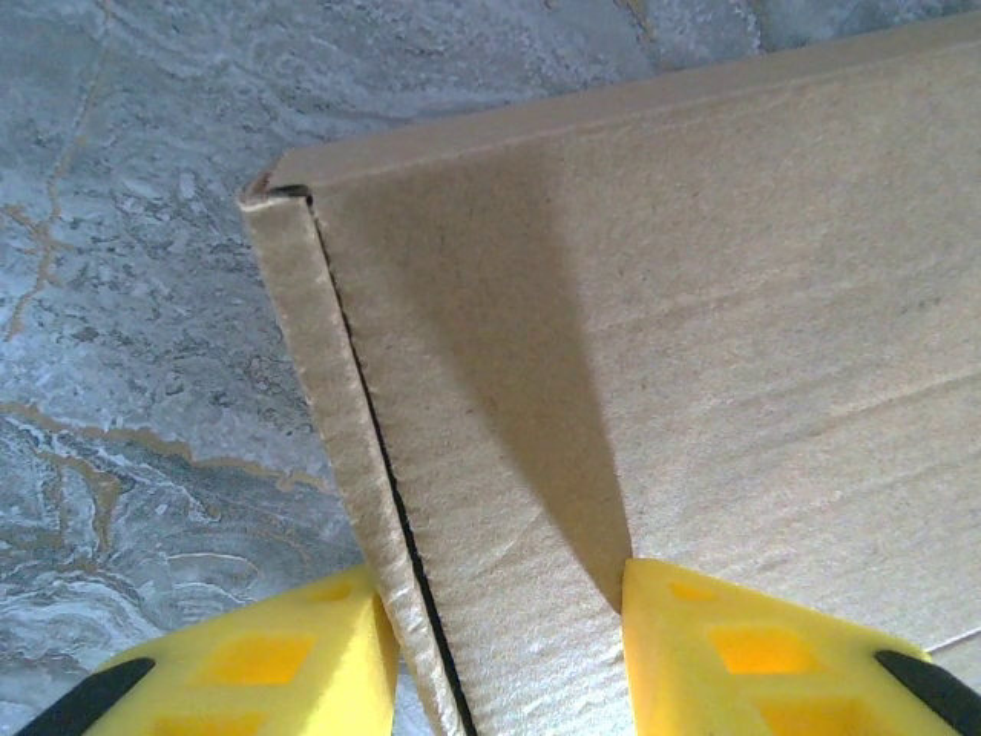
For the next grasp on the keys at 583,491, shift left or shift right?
I can't tell, because I don't see any keys.
